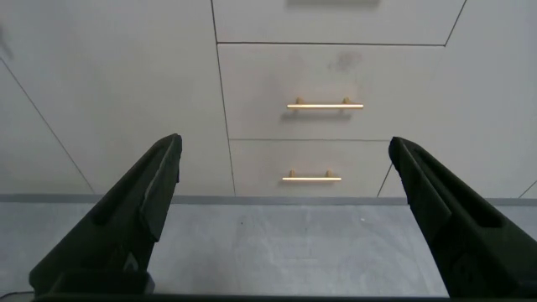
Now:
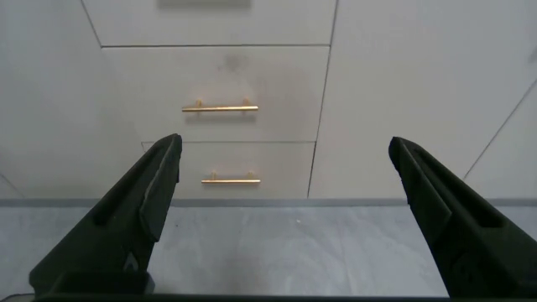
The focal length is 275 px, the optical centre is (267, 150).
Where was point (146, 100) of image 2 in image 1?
[247, 96]
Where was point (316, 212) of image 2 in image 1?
[380, 211]
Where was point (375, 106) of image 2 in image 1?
[469, 108]
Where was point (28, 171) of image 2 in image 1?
[104, 165]
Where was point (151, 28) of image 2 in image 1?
[276, 25]
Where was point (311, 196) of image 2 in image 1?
[381, 195]
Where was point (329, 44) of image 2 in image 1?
[443, 45]
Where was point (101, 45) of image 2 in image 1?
[217, 42]
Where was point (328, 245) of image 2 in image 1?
[396, 244]
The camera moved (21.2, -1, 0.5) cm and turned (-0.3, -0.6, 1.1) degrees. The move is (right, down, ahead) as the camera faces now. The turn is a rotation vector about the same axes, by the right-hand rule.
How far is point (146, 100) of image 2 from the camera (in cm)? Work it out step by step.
Same point in image 1: (247, 96)
Lens distortion: small
Corrected for the turn = (247, 96) rotated by (0.3, 0.6, -1.1) degrees = (249, 95)
Parallax in x = 249 − 146 = 103 px
Pixels from centre = 249 − 267 = -18 px
Depth = (focal length × move right − pixels from centre × move ahead) ÷ parallax = (275 × 21.2 − (-18) × 0.5) ÷ 103 = (5830 − (-9)) ÷ 103 = 5839 ÷ 103 = 56.7 cm
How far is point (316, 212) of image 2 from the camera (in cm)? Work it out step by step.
Same point in image 1: (380, 211)
Lens distortion: small
Corrected for the turn = (380, 211) rotated by (0.3, 0.6, -1.1) degrees = (384, 208)
Parallax in x = 384 − 316 = 68 px
Pixels from centre = 384 − 267 = 117 px
Depth = (focal length × move right − pixels from centre × move ahead) ÷ parallax = (275 × 21.2 − 117 × 0.5) ÷ 68 = (5830 − 58.5) ÷ 68 = 5771.5 ÷ 68 = 84.9 cm
